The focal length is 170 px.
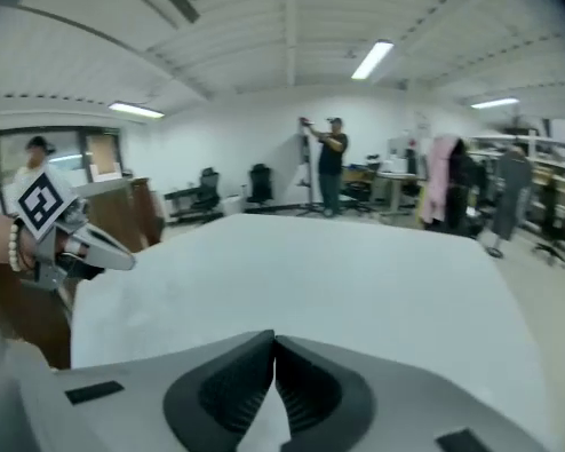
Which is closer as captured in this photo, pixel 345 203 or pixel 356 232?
pixel 356 232

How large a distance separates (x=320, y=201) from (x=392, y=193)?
1.576m

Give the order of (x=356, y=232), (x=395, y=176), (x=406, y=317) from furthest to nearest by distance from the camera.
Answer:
(x=395, y=176) → (x=356, y=232) → (x=406, y=317)

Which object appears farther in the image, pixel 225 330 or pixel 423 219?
pixel 423 219

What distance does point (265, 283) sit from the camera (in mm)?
256

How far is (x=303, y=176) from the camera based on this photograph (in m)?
3.728

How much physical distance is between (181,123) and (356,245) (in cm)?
478.4

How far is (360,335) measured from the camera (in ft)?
0.484

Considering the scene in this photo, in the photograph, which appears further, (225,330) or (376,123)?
(376,123)

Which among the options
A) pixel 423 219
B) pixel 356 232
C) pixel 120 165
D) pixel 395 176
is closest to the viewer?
pixel 356 232

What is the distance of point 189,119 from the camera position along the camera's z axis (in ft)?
11.408

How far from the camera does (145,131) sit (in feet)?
10.766

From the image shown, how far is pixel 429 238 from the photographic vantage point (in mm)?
323

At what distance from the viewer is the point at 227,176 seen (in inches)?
150.50

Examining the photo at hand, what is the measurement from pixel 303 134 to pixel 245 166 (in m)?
1.582

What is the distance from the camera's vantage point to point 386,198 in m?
3.682

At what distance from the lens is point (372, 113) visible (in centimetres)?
318.7

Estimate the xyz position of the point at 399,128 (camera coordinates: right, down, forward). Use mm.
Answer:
(2530, -2164, 3193)

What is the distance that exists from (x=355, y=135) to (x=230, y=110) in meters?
2.691

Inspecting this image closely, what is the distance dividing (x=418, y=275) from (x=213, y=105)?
4557 millimetres

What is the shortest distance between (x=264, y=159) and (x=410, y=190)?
294.2 cm

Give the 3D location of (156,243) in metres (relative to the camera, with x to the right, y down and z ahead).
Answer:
(-1.138, 0.127, 1.326)

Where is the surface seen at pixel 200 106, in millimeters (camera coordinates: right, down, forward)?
(-1808, -2791, 3389)
